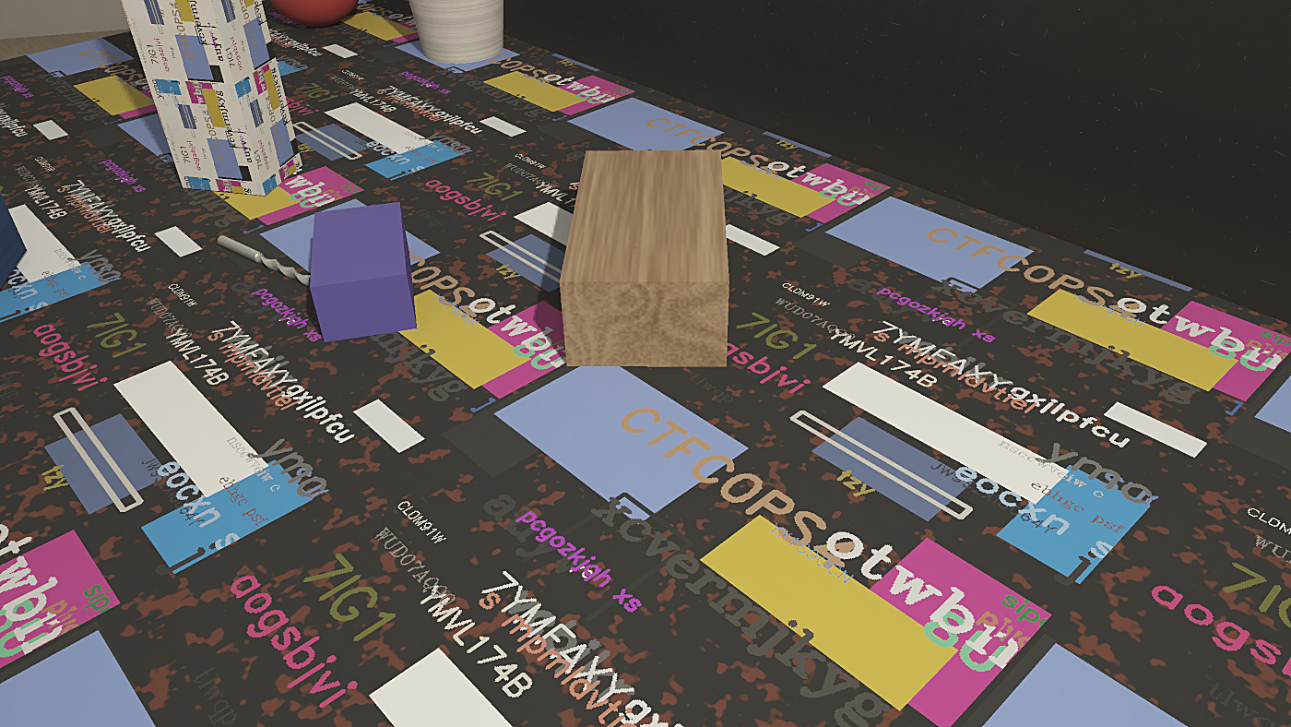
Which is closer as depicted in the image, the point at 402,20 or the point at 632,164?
the point at 632,164

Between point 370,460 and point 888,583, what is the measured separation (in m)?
0.172

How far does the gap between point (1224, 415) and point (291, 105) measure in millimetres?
513

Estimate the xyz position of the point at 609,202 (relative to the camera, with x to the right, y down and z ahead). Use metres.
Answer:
(-0.014, -0.065, 0.394)

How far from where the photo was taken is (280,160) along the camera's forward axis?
497 millimetres

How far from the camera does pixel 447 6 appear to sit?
2.016 feet

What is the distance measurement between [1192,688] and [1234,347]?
169 millimetres

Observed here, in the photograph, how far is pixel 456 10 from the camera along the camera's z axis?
617 millimetres

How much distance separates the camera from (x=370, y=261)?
384 millimetres

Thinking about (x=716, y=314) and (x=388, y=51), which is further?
(x=388, y=51)

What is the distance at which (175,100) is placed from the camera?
46.7 cm

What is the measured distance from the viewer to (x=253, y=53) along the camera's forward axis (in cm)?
46.5

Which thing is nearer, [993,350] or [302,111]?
[993,350]

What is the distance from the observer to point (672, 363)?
36.5 centimetres

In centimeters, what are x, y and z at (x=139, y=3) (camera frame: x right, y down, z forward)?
(-22.9, -16.3, 44.1)

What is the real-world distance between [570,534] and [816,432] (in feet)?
0.307

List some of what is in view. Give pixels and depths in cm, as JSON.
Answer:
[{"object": "block", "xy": [647, 261], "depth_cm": 35.6}]

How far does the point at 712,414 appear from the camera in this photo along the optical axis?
0.343 m
